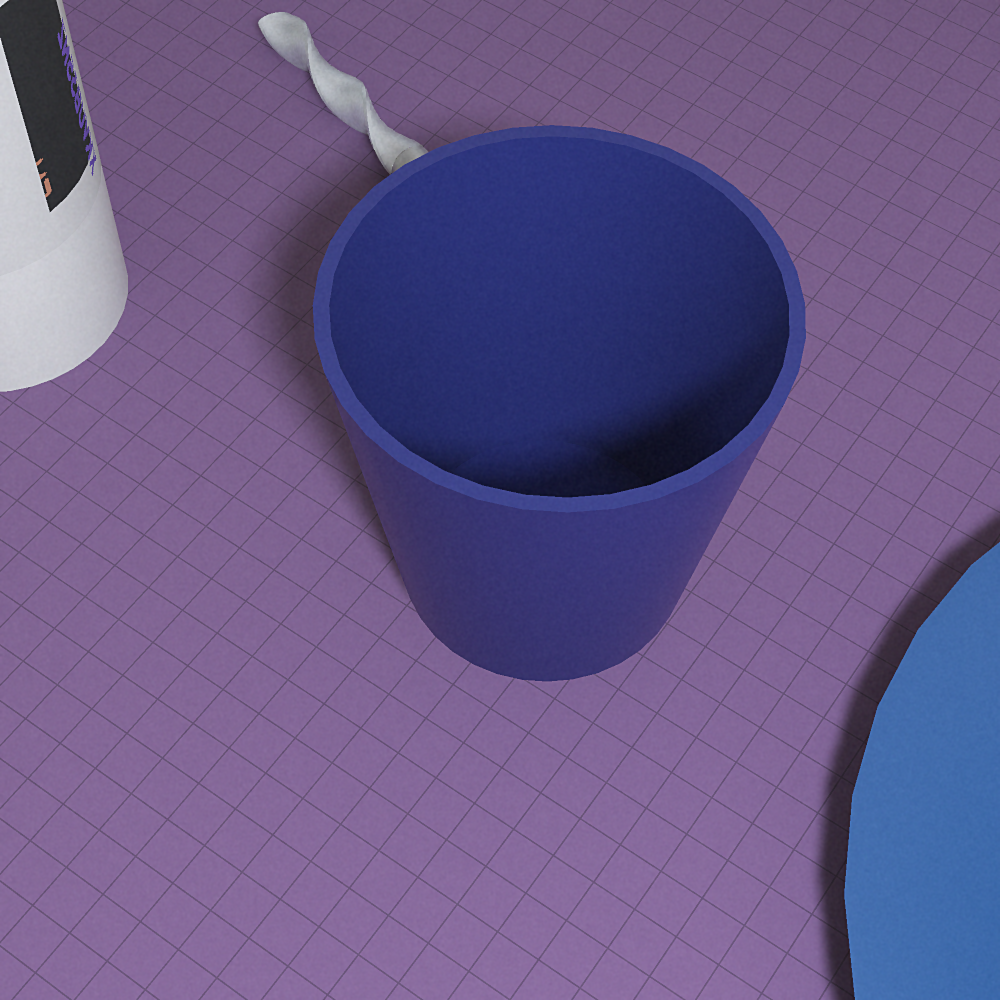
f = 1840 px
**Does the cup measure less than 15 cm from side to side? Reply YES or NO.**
YES.

